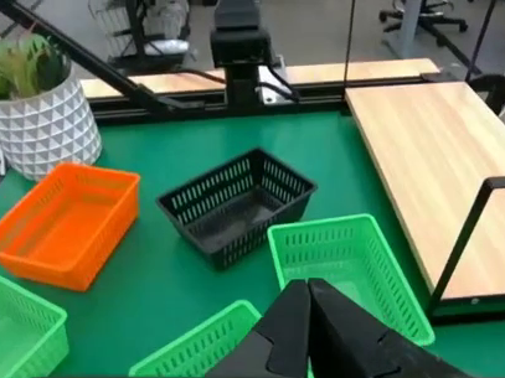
real distance the red-orange basket at pixel (56,236) to the black basket at pixel (248,196) (centimetres) = 23.9
the red-orange basket at pixel (56,236) camera distance (centimetres) = 48.2
the red-orange basket at pixel (56,236) span across (centimetres) = 11.8
the black basket at pixel (248,196) depth from viewpoint (centimetres) = 52.7
